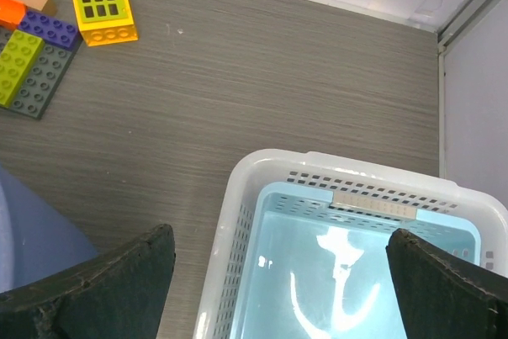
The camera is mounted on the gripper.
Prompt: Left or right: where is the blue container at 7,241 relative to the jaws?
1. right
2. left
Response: 2

